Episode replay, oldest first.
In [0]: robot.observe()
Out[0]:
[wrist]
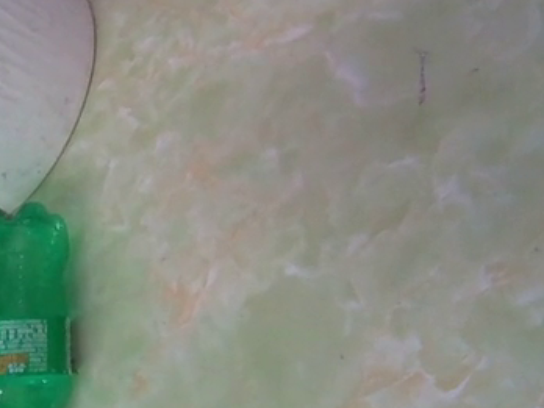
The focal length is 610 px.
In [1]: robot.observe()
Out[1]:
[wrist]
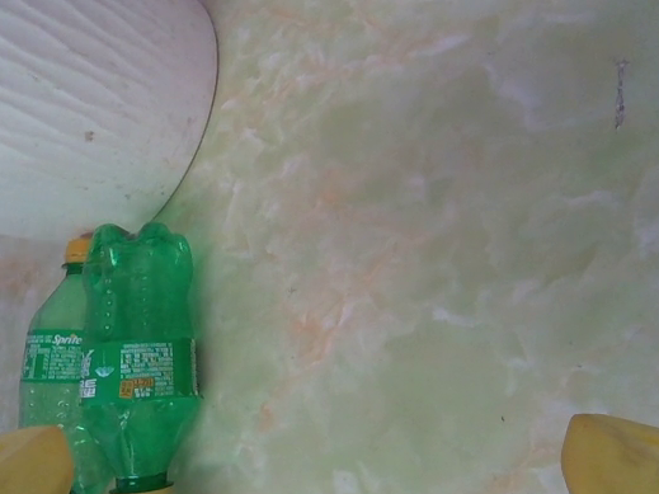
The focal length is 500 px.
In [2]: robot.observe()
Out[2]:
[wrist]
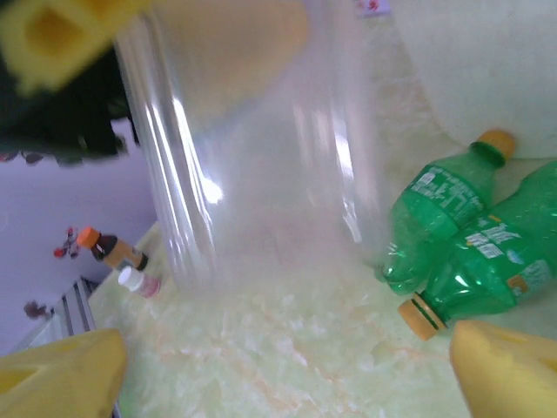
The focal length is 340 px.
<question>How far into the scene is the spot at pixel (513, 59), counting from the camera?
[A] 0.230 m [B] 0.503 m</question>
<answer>[A]</answer>
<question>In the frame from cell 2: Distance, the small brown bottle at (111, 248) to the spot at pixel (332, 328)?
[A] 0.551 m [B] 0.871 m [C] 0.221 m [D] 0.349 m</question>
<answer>[D]</answer>
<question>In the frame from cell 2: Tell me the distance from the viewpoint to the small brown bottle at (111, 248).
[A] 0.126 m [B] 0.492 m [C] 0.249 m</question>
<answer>[B]</answer>
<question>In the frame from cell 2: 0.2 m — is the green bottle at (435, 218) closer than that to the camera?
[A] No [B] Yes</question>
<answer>[A]</answer>
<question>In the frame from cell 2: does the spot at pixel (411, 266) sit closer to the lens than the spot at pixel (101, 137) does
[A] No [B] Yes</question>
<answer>[A]</answer>
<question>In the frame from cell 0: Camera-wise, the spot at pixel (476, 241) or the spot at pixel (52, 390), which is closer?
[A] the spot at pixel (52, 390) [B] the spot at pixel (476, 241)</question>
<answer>[B]</answer>
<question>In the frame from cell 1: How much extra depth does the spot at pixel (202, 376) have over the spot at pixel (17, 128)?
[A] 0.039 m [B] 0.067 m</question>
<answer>[A]</answer>
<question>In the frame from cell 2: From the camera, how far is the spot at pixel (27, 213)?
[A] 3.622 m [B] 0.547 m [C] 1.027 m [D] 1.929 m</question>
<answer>[B]</answer>
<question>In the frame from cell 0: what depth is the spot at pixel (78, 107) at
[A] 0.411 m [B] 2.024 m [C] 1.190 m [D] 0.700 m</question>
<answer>[A]</answer>
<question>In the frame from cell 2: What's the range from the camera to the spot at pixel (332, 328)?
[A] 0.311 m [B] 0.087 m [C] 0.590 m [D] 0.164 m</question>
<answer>[A]</answer>
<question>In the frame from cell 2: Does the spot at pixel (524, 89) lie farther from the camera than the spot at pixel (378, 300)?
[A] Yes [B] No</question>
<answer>[B]</answer>
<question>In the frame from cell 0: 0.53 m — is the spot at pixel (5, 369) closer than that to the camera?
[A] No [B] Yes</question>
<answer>[B]</answer>
